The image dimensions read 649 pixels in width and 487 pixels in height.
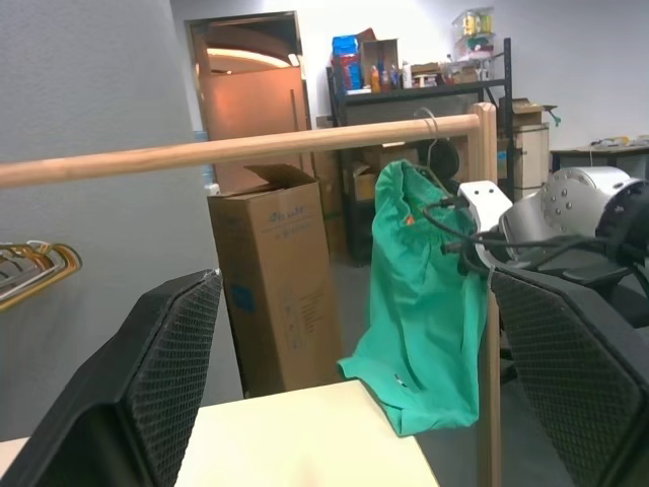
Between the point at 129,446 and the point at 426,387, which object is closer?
the point at 129,446

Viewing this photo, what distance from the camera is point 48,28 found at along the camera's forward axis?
621mm

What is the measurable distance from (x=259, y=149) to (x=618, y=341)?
0.435 meters

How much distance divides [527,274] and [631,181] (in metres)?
0.276

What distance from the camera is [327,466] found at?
14.63 inches

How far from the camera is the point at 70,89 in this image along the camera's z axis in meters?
0.643

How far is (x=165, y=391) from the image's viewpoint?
0.068 meters

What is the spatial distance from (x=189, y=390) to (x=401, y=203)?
1.320 ft

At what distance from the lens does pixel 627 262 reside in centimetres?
27.4

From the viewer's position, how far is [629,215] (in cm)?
27.6

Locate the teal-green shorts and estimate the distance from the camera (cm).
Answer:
(426, 325), 45.8 cm

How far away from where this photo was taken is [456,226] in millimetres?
417

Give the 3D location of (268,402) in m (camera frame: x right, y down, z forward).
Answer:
(-0.066, 0.192, 0.483)

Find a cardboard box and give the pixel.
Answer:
(274,283)

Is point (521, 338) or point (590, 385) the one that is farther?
point (521, 338)

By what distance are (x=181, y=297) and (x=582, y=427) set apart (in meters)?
0.079

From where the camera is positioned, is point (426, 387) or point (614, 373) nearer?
point (614, 373)

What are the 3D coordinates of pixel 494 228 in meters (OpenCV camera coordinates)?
(0.158, -0.015, 0.367)

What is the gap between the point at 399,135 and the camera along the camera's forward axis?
1.514ft
